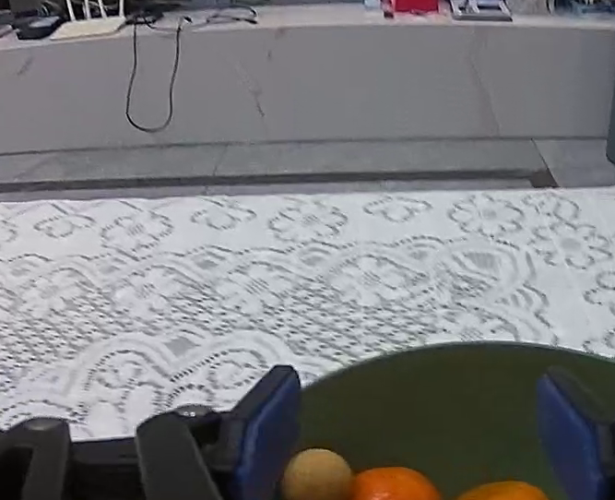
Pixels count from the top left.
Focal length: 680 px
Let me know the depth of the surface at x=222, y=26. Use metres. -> About 1.686 metres.
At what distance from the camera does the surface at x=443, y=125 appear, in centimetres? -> Looks like 173.6 centimetres.
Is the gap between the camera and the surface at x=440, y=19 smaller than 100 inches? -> yes
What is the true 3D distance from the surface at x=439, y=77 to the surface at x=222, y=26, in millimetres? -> About 566 millimetres.
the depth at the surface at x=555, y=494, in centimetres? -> It's about 27.9 centimetres away.
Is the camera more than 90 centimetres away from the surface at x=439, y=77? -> yes
